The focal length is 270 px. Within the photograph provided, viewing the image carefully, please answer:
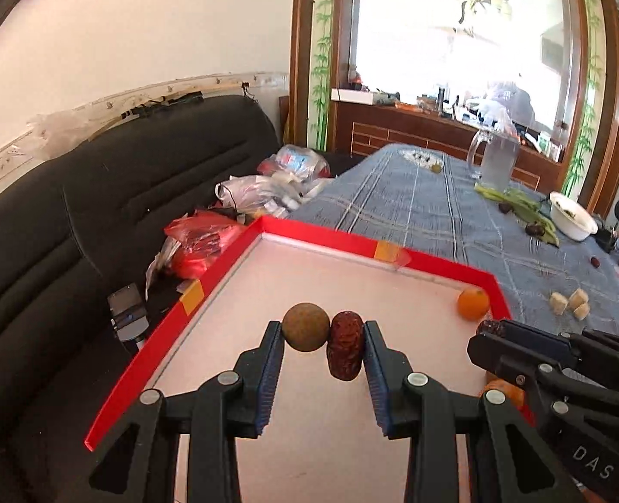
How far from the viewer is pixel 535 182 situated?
34.35 inches

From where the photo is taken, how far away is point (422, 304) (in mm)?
225

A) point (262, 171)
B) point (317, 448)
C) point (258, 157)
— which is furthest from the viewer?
point (258, 157)

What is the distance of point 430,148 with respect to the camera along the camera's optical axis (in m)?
1.065

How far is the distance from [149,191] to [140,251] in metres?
0.199

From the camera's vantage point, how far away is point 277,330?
108 mm

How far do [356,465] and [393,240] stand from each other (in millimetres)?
258

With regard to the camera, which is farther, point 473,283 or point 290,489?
point 473,283

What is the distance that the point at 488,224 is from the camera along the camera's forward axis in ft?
1.220

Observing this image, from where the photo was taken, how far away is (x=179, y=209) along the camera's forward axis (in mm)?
801

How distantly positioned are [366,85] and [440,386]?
1.543m

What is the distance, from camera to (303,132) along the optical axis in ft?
4.948

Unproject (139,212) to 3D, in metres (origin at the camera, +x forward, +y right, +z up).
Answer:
(0.694, -0.524, 0.125)

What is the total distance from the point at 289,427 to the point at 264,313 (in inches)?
3.70

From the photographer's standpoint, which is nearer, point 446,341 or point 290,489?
point 290,489

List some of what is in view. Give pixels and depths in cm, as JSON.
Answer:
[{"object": "red tray", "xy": [220, 280], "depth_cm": 22.0}, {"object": "hard brown ball", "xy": [305, 326], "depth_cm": 10.6}, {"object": "soft date", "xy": [346, 351], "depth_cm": 10.2}]

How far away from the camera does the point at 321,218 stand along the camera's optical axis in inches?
13.13

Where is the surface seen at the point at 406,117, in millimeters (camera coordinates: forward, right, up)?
(1051, 439, 619)
